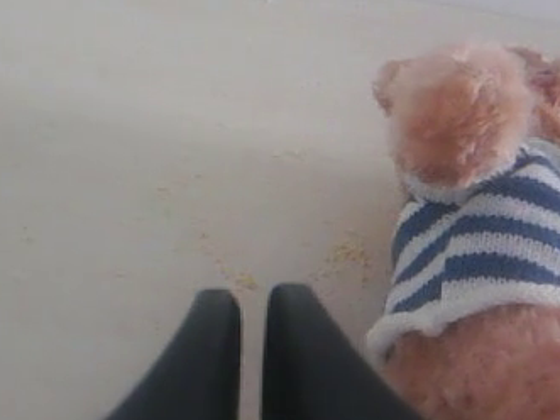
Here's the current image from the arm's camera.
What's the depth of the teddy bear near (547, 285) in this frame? Roughly 11.0 inches.
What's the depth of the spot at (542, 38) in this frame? Roughly 26.4 inches.
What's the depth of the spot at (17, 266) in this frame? Roughly 14.4 inches.
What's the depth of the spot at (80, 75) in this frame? Roughly 19.5 inches.
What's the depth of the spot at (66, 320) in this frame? Roughly 13.8 inches.
